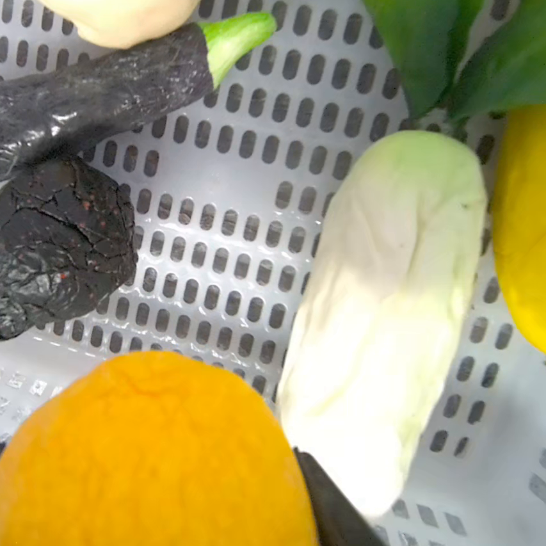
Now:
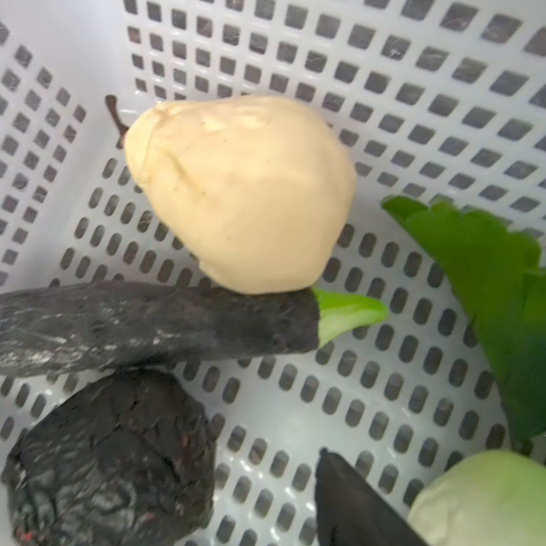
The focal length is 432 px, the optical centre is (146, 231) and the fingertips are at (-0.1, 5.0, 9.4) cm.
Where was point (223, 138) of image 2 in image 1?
out of view
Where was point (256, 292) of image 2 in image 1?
[137, 42]
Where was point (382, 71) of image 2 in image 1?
out of view
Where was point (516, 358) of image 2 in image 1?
[412, 35]
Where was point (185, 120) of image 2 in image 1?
out of view
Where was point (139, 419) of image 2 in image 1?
[37, 196]
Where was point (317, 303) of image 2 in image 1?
[203, 36]
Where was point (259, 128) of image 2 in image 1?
out of view
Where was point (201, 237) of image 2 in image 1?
out of view
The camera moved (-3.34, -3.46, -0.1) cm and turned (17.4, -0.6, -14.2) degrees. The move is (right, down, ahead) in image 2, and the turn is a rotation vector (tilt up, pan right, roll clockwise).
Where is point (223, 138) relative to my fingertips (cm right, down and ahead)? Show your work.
In image 1: out of view, so can't triangulate
Depth by eye ~ 14.0 cm
Right of the camera ~ 2.5 cm
Down from the camera ~ -2.8 cm
From the fingertips = (right, down, depth) - fingertips = (2.5, -2.8, 14.0) - (-0.1, 5.0, 9.4) = (2.6, -7.8, 4.6) cm
If I closed now, would that point be between the fingertips? no
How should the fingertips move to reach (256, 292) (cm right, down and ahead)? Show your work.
In image 1: (137, 42)
Lens distortion: small, but non-square pixels can throw off triangulation
Depth by eye ~ 15.7 cm
Right of the camera = (x - centre x) * depth / focal length = (256 - 146) * 15.7 / 432 = 4.0 cm
Down from the camera = (y - centre y) * depth / focal length = (292 - 231) * 15.7 / 432 = 2.2 cm
From the fingertips = (right, down, depth) - fingertips = (4.0, 2.2, 15.7) - (-0.1, 5.0, 9.4) = (4.1, -2.8, 6.3) cm
If I closed now, would that point be between the fingertips? no
